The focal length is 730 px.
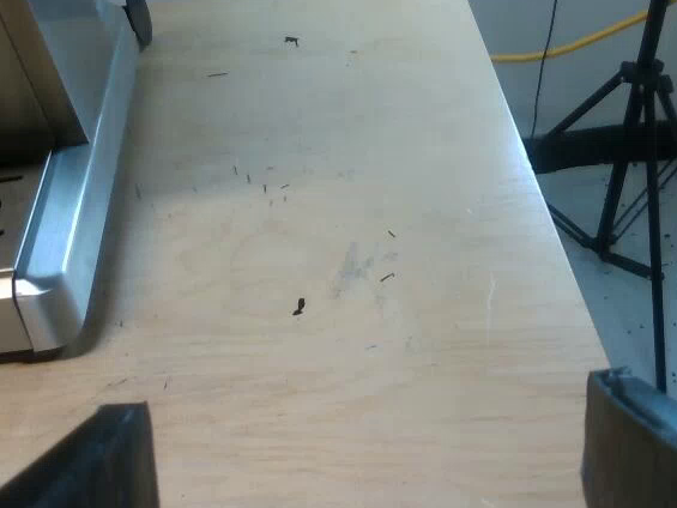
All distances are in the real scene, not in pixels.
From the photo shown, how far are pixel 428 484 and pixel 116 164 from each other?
0.303 metres

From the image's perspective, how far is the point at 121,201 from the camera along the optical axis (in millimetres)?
517

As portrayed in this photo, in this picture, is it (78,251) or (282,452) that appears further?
(78,251)

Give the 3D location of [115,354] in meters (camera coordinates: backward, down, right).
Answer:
(-0.425, 0.058, -0.128)

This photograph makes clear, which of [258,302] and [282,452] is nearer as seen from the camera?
[282,452]

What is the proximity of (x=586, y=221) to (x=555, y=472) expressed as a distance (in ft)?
3.990

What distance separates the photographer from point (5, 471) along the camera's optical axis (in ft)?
1.245

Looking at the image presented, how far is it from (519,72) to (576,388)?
1089 millimetres

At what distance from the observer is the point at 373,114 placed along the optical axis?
1.840 feet

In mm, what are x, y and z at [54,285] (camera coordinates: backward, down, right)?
(-398, 17, -152)

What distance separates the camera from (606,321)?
4.300ft

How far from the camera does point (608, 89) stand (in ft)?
3.802

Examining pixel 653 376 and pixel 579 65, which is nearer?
pixel 653 376

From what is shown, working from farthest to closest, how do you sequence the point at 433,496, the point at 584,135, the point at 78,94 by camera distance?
the point at 584,135 > the point at 78,94 > the point at 433,496

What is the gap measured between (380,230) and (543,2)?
901 millimetres

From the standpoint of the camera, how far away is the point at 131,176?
535 mm

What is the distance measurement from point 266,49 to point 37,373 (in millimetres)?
343

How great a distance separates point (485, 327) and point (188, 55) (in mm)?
377

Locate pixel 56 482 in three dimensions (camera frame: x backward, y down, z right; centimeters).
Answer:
(-8.0, 2.5, -3.0)

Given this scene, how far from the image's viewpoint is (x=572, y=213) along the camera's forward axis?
1.502 m

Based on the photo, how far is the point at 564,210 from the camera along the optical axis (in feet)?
4.960

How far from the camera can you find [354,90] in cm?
58.5

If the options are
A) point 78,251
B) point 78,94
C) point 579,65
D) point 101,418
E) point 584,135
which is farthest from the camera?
point 584,135
